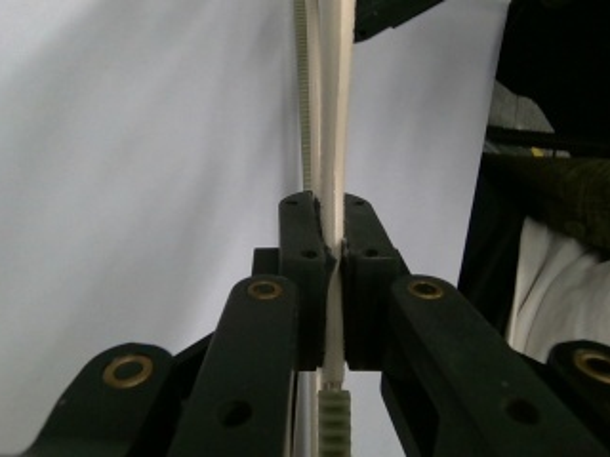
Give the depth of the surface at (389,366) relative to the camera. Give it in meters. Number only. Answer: 0.08
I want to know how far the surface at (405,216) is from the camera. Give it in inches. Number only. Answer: 8
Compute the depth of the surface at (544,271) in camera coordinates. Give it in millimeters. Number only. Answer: 323
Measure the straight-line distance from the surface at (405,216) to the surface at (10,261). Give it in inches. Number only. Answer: 6
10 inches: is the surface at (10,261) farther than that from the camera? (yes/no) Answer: No
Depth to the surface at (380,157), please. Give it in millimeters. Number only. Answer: 212
